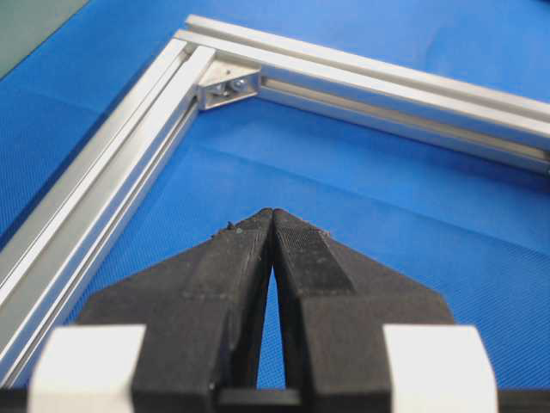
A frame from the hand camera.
- Euclidean the spot at [497, 190]–the spot at [229, 79] (meters): 0.168
- Euclidean the spot at [143, 27]–the spot at [186, 218] (meters): 0.186
- Euclidean the spot at [308, 111]–the spot at [159, 124] (meters): 0.095
